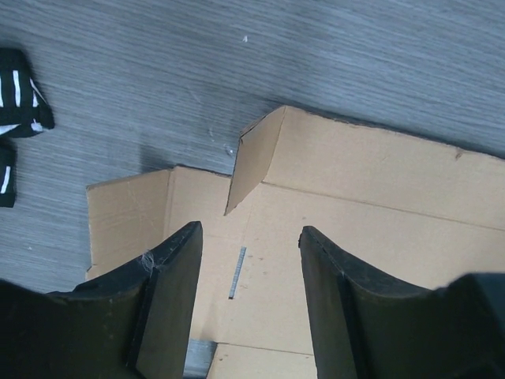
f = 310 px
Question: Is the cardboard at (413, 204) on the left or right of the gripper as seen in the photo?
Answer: Right

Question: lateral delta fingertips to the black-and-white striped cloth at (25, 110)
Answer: 14.1 centimetres to the left

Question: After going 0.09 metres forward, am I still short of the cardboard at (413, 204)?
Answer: No

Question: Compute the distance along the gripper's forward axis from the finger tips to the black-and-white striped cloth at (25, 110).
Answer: Approx. 7.8 centimetres

